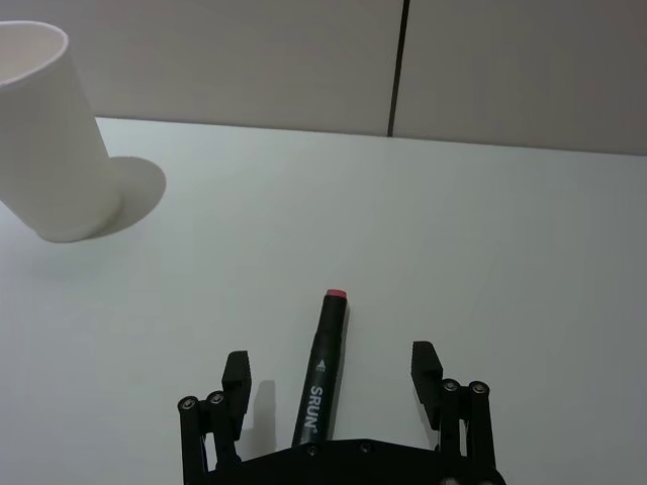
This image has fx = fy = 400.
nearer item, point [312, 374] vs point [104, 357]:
point [312, 374]
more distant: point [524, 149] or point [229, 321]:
point [524, 149]
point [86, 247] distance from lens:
0.288 m
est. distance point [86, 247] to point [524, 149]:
0.352 m
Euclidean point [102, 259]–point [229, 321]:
0.109 m
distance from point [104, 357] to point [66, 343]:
0.029 m
